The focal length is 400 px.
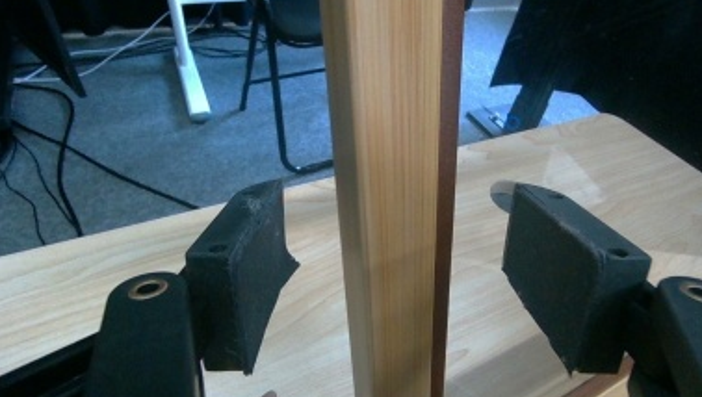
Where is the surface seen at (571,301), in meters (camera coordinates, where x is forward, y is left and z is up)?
(0.078, -0.044, -0.020)

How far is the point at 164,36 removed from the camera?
1.724m

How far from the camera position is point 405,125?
72mm

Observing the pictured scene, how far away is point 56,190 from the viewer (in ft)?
3.680

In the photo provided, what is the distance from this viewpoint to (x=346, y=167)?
0.076m

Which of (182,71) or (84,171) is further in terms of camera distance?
(182,71)

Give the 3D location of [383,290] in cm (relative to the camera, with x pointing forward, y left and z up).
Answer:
(8.3, -0.7, -1.9)

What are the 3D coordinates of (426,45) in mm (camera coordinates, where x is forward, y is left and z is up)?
(68, -13, 26)

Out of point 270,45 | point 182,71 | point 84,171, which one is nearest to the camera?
point 270,45

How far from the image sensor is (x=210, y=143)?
1.314 meters

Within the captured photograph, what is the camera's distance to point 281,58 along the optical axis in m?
1.684

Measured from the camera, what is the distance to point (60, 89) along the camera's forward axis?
56.09 inches

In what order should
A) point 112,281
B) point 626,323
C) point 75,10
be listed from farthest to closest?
1. point 75,10
2. point 112,281
3. point 626,323

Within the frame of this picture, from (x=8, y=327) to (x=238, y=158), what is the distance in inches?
41.41

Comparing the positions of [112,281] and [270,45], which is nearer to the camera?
[112,281]

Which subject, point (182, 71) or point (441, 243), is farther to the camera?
point (182, 71)

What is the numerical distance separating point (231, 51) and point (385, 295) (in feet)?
6.068

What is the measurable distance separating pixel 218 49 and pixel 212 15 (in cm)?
18.4

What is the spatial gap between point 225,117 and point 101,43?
73.3cm

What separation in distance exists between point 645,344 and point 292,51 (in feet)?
6.021

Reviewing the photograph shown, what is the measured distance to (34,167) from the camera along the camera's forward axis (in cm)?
116.9

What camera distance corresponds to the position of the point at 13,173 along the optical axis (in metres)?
1.146

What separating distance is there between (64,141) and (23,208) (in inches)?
10.66
